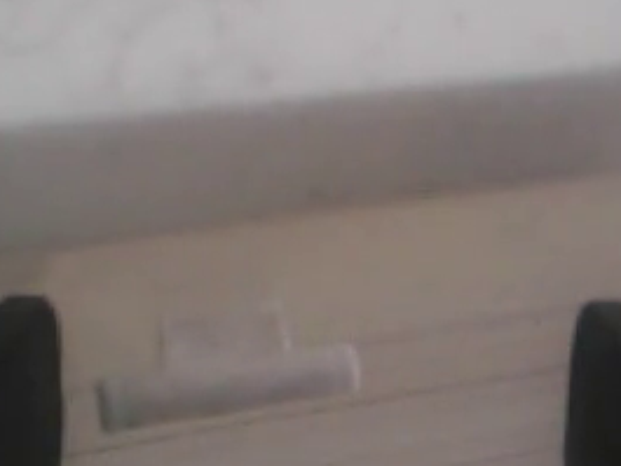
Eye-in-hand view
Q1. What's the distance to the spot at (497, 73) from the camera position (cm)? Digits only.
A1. 8.7

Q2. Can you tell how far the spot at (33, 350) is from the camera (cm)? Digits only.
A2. 10.8

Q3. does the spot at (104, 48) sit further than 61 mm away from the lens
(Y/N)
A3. Y

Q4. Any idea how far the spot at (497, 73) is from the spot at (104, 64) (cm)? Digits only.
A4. 2.9

